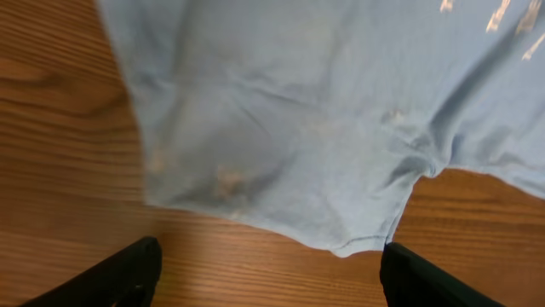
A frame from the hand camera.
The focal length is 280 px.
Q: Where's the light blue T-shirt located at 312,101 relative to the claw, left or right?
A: The answer is right.
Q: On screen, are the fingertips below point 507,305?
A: No.
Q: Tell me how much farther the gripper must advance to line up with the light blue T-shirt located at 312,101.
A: 11 centimetres more.
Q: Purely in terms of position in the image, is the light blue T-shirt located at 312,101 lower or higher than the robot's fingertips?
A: The light blue T-shirt located at 312,101 is higher in the image.
